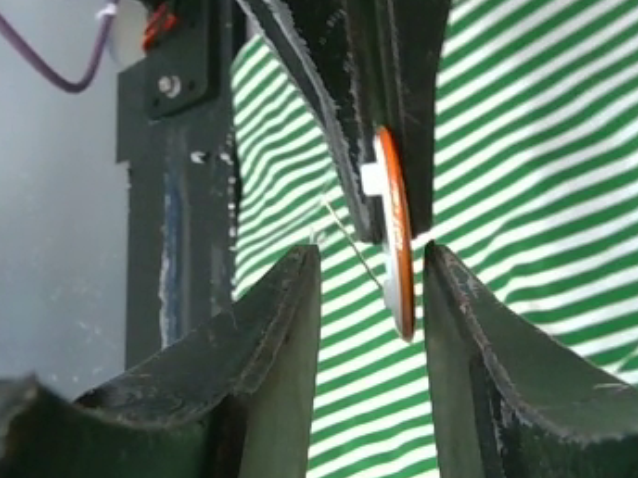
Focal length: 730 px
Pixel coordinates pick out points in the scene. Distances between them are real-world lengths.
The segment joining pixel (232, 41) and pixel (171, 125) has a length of 0.072 m.
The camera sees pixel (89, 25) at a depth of 0.566 m.
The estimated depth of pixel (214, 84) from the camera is 0.431 m.
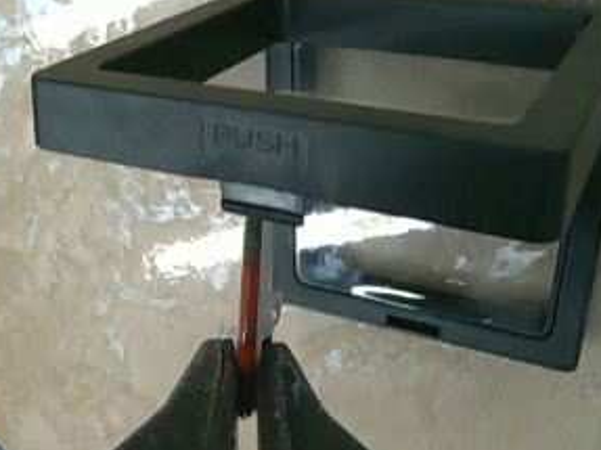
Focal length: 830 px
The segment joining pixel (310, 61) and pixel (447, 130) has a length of 0.093 m.
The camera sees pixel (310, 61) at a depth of 0.175 m.
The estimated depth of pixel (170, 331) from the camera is 0.228 m.
